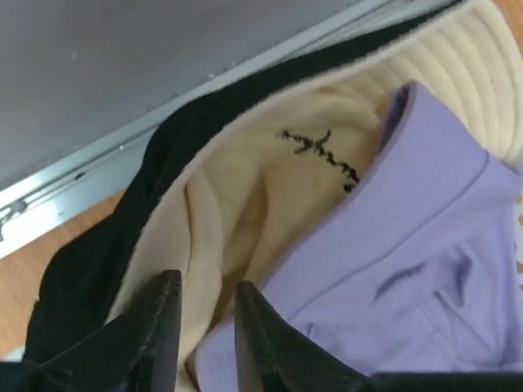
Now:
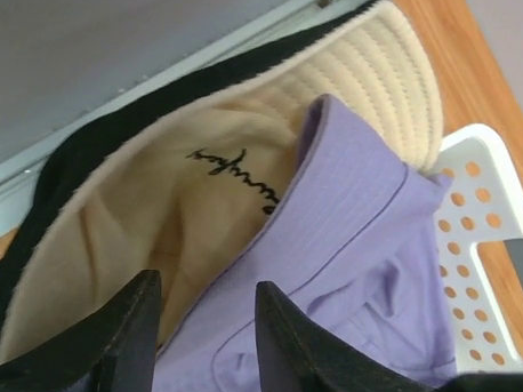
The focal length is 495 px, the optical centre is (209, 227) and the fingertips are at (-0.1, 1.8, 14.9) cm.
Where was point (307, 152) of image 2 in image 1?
[390, 137]
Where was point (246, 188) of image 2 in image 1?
[329, 166]
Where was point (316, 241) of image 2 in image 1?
[392, 219]
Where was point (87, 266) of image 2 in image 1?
[187, 232]
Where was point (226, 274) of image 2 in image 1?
[302, 247]
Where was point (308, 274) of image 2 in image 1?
[380, 249]
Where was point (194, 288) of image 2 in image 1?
[274, 256]
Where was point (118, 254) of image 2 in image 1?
[212, 222]
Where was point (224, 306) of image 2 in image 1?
[298, 278]
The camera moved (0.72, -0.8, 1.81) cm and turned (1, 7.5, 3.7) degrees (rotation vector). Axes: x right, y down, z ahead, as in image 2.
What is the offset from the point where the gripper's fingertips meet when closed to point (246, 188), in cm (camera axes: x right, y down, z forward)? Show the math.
Match in image 1: (329, 166)
Lens distortion: small
Corrected for the turn = (329, 166) rotated by (-1, -7.5, -3.7) degrees = (258, 171)
Shift in y = 171 - 188 = -17 px
Pixels from centre = 171 - 227 = -56 px
Depth = (focal length * move down - pixels from centre * move ahead) / shift = (495 * (-0.8) - (-56) * 1.81) / (-17) = (-396 - (-101.36)) / (-17) = -294.64 / (-17) = 17.3 cm
Right of the camera = (x - centre x) * depth / focal length = (246 - 209) * 17.3 / 495 = 1.3 cm
Down from the camera = (y - centre y) * depth / focal length = (188 - 227) * 17.3 / 495 = -1.4 cm
Offset = (right, down, depth) - fingertips = (1.3, -1.4, 17.3) - (-0.1, 1.8, 14.9) = (1.4, -3.2, 2.4) cm
Between the fingers? no
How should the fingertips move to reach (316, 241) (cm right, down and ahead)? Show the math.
Match in image 1: (392, 219)
Lens distortion: small
Corrected for the turn = (392, 219) rotated by (-1, -7.5, -3.7) degrees = (321, 218)
Shift in y = 218 - 241 = -23 px
Pixels from centre = 218 - 227 = -9 px
Depth = (focal length * move down - pixels from centre * move ahead) / shift = (495 * (-0.8) - (-9) * 1.81) / (-23) = (-396 - (-16.29)) / (-23) = -379.71 / (-23) = 16.5 cm
Right of the camera = (x - centre x) * depth / focal length = (316 - 209) * 16.5 / 495 = 3.6 cm
Down from the camera = (y - centre y) * depth / focal length = (241 - 227) * 16.5 / 495 = 0.5 cm
Offset = (right, down, depth) - fingertips = (3.6, 0.5, 16.5) - (-0.1, 1.8, 14.9) = (3.7, -1.3, 1.6) cm
Between the fingers? no
